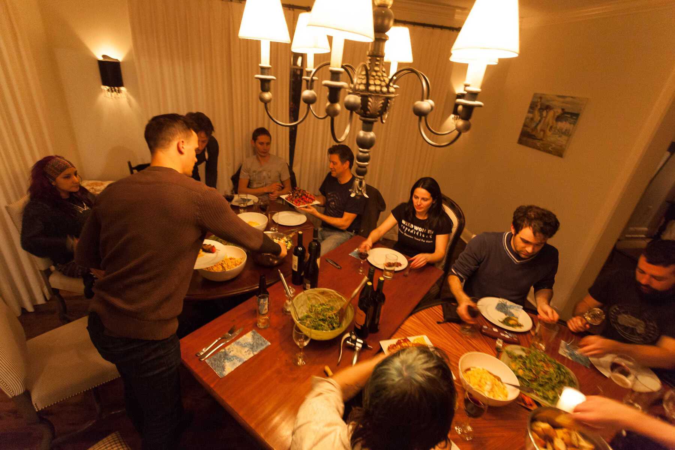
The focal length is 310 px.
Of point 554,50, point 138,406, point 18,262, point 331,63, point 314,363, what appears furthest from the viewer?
point 554,50

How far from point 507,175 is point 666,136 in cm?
172

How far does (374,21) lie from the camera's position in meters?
1.11

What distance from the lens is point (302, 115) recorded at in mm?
4164

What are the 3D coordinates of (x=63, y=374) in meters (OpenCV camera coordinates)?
(-1.47, 0.80, 1.65)

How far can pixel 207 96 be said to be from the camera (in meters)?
3.53

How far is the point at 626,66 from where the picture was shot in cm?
285

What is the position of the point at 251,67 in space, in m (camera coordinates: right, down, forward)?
(-1.00, -1.82, 3.55)

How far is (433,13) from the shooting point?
396cm

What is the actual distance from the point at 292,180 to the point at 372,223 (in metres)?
1.21

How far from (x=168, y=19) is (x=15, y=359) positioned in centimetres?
318

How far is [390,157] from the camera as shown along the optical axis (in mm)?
4652

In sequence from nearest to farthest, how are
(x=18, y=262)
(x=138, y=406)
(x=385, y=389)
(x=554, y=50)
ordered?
(x=385, y=389)
(x=138, y=406)
(x=18, y=262)
(x=554, y=50)

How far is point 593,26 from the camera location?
3133 mm

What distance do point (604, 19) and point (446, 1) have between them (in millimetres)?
1610

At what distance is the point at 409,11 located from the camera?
3.87 m

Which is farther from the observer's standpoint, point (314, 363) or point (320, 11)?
point (314, 363)

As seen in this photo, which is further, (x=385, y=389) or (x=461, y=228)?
(x=461, y=228)

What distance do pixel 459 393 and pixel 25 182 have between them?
356cm

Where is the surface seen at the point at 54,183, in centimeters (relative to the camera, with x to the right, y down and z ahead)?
(-202, -30, 218)

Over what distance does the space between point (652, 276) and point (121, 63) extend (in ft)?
15.5

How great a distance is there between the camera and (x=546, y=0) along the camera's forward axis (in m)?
3.07
